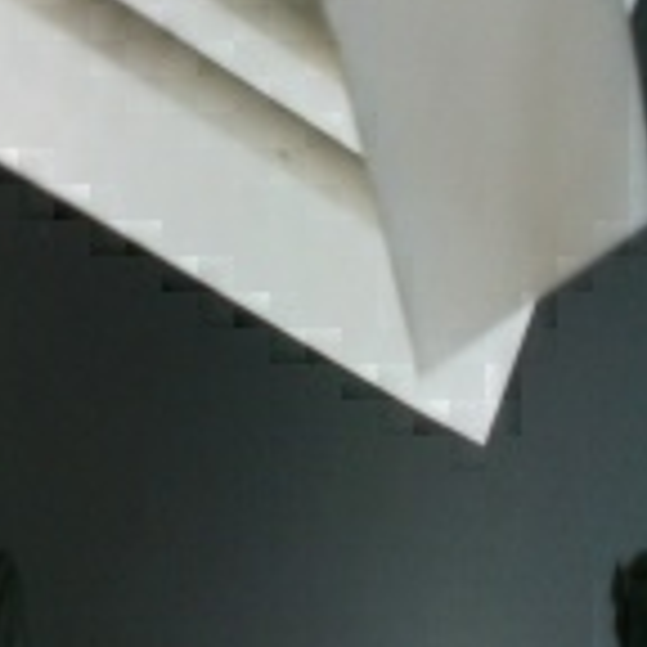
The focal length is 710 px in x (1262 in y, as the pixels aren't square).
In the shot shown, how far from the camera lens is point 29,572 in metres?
0.205

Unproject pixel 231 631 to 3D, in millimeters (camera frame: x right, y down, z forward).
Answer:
(-28, 52, 214)

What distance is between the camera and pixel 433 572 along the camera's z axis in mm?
213

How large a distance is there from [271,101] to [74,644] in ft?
0.398

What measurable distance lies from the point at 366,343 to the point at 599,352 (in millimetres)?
75

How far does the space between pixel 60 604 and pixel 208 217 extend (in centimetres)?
9.8

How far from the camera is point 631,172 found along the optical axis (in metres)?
0.084

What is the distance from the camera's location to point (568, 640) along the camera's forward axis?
0.731ft

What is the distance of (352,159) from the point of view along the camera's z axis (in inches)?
5.99

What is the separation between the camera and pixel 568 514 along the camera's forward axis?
0.211 metres

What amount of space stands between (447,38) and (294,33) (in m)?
0.070

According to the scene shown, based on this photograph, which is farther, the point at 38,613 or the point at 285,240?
the point at 38,613

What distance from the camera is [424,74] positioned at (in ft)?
0.261

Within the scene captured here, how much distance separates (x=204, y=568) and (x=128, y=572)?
2.2cm

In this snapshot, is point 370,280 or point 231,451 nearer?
point 370,280

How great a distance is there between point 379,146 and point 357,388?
0.117 m

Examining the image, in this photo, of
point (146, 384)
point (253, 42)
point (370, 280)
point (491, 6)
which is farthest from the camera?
point (146, 384)

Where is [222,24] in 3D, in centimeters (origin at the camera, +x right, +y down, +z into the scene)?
(-2.0, -3.3, 13.6)

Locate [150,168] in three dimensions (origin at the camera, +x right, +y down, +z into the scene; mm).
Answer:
(-36, -18, 147)

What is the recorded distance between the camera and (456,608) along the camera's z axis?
21.7 cm

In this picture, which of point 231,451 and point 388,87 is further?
point 231,451

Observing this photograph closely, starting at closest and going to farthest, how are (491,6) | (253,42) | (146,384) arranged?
(491,6) → (253,42) → (146,384)

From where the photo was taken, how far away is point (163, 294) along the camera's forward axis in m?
0.185
